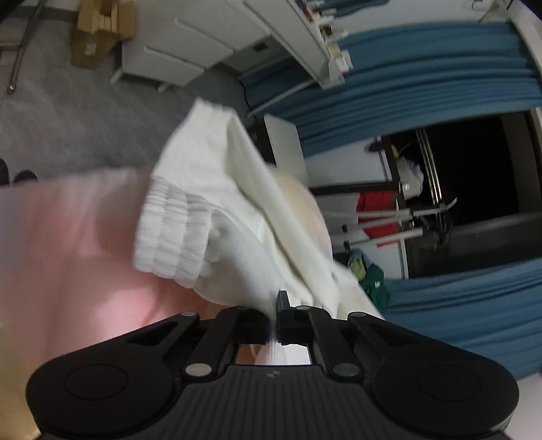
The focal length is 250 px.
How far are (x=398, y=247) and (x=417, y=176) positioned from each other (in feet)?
2.873

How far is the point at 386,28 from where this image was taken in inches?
55.48

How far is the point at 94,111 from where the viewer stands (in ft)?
2.591

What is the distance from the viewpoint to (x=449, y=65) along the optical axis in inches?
50.86

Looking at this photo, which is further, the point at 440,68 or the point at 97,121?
the point at 440,68

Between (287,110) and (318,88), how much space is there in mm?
324

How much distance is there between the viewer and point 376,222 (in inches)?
56.20

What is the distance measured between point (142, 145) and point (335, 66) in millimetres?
1284

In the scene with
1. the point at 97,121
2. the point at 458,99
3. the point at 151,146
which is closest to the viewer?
the point at 97,121

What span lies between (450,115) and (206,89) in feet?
5.960

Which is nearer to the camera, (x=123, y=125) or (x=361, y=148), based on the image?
(x=123, y=125)

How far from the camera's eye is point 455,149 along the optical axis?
5.554ft

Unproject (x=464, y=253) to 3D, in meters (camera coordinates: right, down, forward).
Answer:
(1.580, 0.179, 1.652)

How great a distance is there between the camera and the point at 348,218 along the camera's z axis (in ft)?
5.684

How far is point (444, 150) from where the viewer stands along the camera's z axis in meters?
1.763

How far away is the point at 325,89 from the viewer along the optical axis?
177.4 centimetres

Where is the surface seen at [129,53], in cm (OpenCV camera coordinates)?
(-64.6, -79.5, 76.8)
